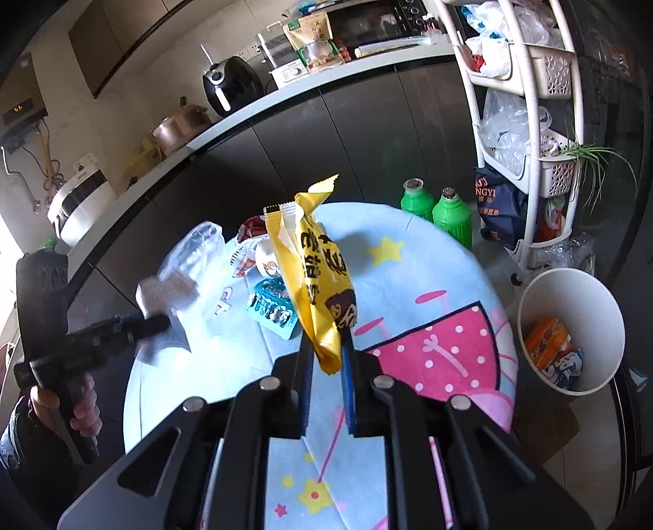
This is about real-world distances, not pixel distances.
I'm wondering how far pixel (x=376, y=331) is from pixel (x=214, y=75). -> 127 cm
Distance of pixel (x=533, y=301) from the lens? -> It's about 28 cm away.
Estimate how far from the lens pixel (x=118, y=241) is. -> Roughly 55 cm.
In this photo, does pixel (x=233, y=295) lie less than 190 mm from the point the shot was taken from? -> no
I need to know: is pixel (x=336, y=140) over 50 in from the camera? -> no
